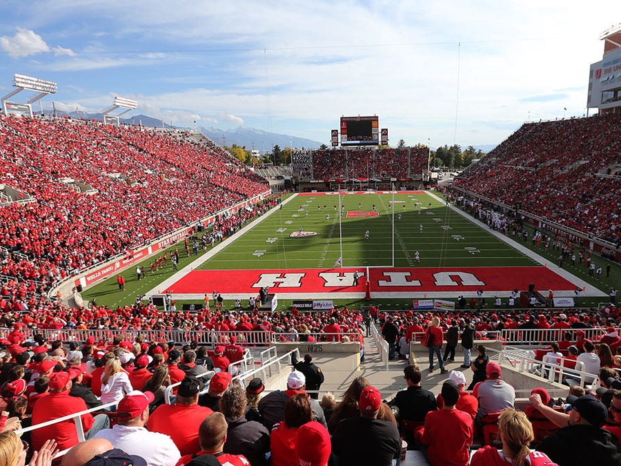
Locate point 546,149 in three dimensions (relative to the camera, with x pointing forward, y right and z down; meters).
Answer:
(53.57, 31.90, -11.26)

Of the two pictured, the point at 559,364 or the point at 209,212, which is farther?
the point at 209,212

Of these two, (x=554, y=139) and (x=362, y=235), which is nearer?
(x=362, y=235)

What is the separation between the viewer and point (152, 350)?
26.7 ft

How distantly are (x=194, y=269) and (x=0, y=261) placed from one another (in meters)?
9.54

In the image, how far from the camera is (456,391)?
369 cm

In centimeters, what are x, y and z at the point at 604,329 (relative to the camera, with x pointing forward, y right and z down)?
(1059, 794, 261)

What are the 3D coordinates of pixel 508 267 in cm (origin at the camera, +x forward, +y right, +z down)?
(2430, 1206, 210)

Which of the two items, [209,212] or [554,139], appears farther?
[554,139]

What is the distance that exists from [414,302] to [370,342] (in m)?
5.35

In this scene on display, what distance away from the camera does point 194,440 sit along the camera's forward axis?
12.4 ft

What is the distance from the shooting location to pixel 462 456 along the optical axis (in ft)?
11.7

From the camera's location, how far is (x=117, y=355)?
7488 mm

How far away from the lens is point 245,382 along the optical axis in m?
7.37

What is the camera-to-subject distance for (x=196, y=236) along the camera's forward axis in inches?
1402

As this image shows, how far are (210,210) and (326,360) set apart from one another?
116 feet

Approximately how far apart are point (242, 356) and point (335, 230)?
94.1 feet

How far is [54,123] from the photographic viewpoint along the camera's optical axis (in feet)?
151

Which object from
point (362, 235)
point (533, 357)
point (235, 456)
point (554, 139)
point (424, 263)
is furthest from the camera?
point (554, 139)

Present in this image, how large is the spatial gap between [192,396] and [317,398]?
2846 millimetres

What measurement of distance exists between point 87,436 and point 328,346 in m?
7.26

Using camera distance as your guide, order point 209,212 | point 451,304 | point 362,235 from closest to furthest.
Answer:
point 451,304 → point 362,235 → point 209,212

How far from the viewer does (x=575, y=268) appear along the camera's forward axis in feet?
76.7
